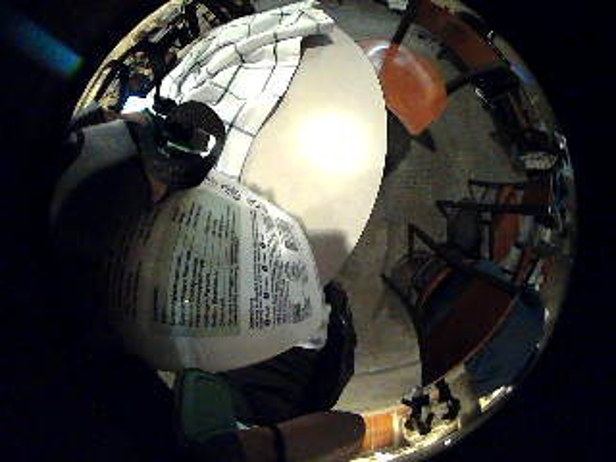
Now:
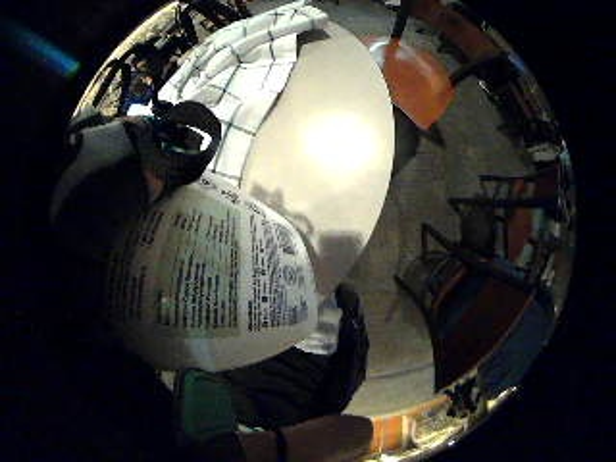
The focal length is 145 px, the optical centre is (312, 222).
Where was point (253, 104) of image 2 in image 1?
[254, 106]
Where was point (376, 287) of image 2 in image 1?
[363, 285]
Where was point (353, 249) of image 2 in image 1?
[343, 248]
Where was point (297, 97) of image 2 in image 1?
[298, 100]
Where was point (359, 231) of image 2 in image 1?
[349, 231]
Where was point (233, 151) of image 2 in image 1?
[234, 151]
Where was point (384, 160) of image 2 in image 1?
[376, 163]
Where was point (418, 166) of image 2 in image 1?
[408, 169]
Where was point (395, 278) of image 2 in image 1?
[382, 276]
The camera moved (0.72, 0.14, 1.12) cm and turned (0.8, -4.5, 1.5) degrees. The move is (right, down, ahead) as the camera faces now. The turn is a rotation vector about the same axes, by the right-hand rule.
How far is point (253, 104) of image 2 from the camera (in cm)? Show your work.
In image 1: (254, 106)
Lens distortion: too large to triangulate
Depth ≈ 12.3 cm
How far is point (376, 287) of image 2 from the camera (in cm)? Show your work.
In image 1: (363, 285)
Lens distortion: too large to triangulate
Depth ≈ 87.5 cm
